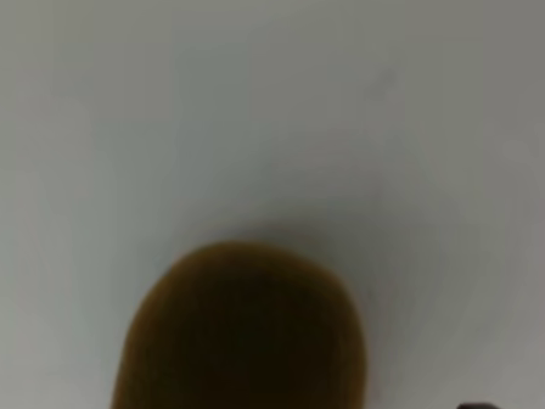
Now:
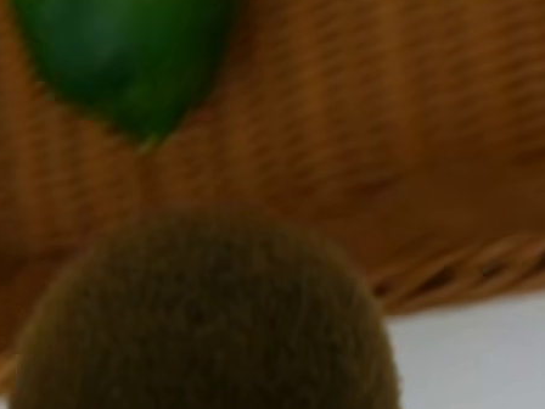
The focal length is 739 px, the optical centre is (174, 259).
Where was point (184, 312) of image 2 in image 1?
moved
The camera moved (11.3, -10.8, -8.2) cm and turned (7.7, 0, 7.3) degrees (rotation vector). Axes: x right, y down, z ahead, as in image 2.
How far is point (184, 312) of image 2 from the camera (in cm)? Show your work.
Same point in image 1: it moved, so can't triangulate
Depth by eye ≈ 10.8 cm
